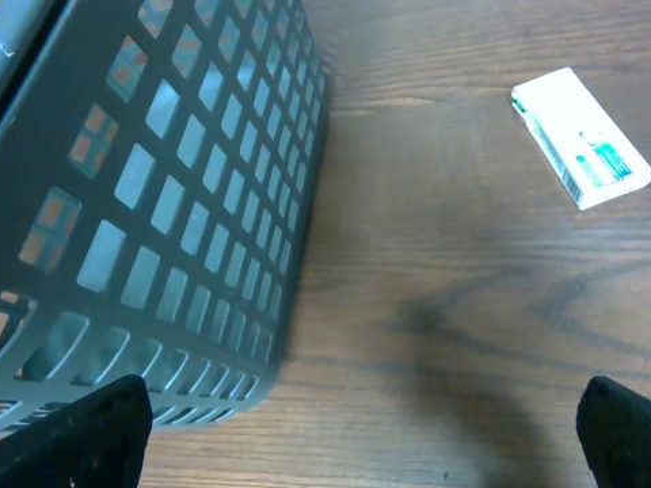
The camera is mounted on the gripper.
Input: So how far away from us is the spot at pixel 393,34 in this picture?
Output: 47.6 centimeters
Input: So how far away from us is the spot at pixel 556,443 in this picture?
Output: 26.6 centimeters
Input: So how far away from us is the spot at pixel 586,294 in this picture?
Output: 29.6 centimeters
